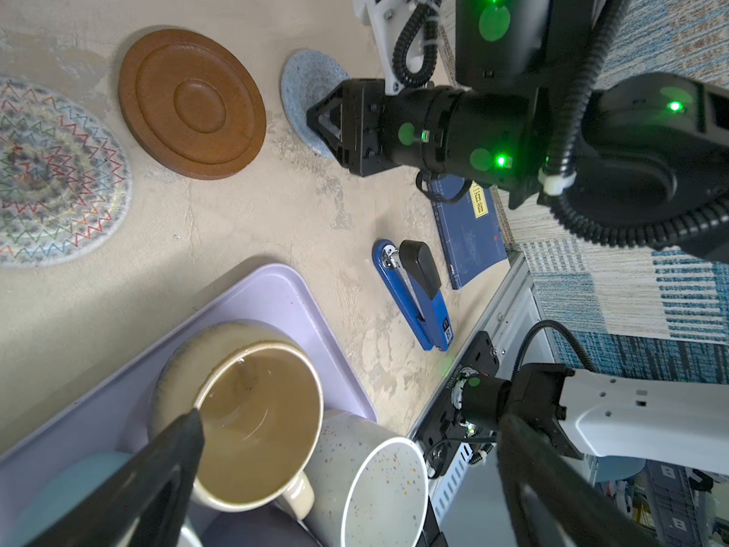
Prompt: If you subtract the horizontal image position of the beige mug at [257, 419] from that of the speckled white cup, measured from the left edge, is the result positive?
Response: Yes

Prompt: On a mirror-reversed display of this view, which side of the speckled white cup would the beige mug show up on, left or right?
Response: Right

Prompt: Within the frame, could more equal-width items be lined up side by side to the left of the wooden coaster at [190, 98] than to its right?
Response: No

